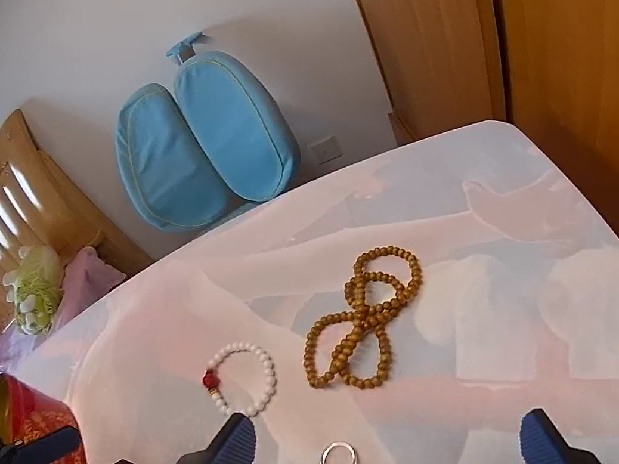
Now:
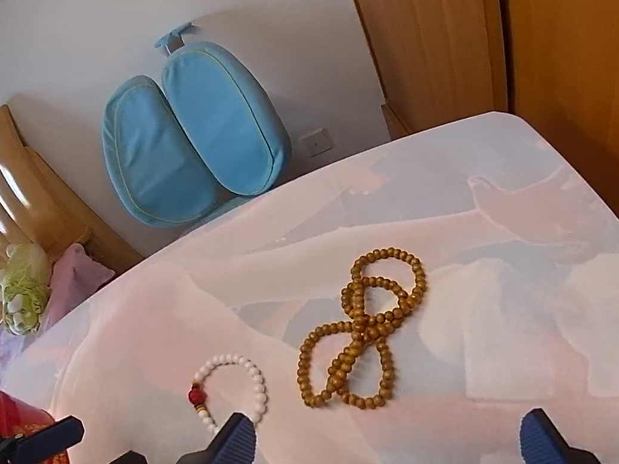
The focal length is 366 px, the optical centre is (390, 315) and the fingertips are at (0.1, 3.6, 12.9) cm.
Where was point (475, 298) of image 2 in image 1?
[467, 290]
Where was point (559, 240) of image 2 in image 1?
[545, 237]
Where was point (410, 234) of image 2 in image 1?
[408, 233]
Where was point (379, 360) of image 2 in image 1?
[377, 345]
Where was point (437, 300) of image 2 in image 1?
[431, 292]
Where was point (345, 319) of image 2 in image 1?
[348, 310]
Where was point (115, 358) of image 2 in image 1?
[133, 349]
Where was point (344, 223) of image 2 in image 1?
[349, 224]
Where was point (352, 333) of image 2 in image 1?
[354, 321]
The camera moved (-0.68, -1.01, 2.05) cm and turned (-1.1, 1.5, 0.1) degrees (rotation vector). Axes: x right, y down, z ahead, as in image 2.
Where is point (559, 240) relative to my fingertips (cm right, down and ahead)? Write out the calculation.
Match in image 1: (545, 237)
Lens distortion: too large to triangulate
Estimated depth ≈ 20.0 cm
Right of the camera ≈ 10.2 cm
Down from the camera ≈ -4.5 cm
Offset = (right, down, depth) - fingertips = (10.2, -4.5, 20.0) - (0.1, 3.6, 12.9) = (10.1, -8.1, 7.1) cm
Between the fingers? no
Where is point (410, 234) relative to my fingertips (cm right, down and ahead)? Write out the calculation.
Match in image 1: (408, 233)
Lens distortion: small
Corrected for the turn = (408, 233) rotated by (1.1, -1.5, -0.1) degrees = (398, 226)
Shift in x = 398 - 410 = -12 px
Pixels from centre = 398 - 390 = 8 px
Depth = (focal length × move right - pixels from centre × move ahead) / shift = (366 × (-0.68) - 8 × 2.05) / (-12) = (-248.88 - 16.4) / (-12) = -265.28 / (-12) = 22.1 cm
Right of the camera = (x - centre x) × depth / focal length = (410 - 390) × 22.1 / 366 = 1.2 cm
Down from the camera = (y - centre y) × depth / focal length = (234 - 315) × 22.1 / 366 = -4.9 cm
Offset = (right, down, depth) - fingertips = (1.2, -4.9, 22.1) - (0.1, 3.6, 12.9) = (1.1, -8.5, 9.2) cm
Between the fingers? no
